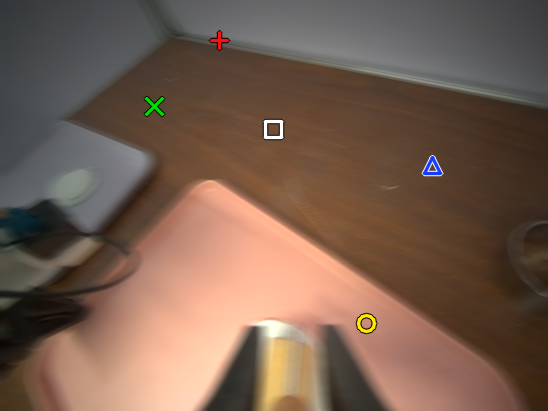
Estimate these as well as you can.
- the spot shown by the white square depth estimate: 15.4 in
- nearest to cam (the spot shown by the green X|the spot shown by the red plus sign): The spot shown by the green X
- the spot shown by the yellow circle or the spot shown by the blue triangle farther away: The spot shown by the blue triangle
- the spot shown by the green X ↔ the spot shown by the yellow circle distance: 21.2 in
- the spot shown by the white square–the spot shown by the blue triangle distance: 9.4 in
